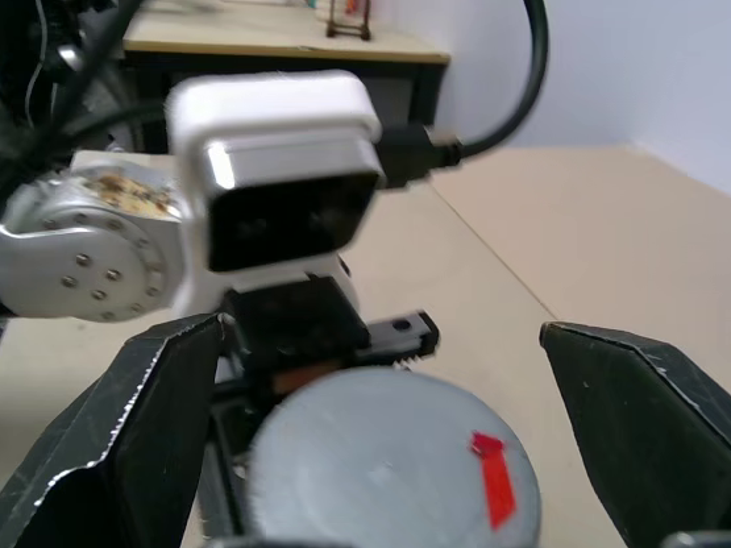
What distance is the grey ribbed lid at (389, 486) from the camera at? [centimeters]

8.8 centimeters

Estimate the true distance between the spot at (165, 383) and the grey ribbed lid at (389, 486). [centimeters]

4.2 centimeters

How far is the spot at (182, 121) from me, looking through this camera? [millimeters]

118 millimeters

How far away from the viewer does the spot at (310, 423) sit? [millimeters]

97 millimeters

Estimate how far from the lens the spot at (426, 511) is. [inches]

3.4 inches

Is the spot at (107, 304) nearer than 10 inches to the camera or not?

yes

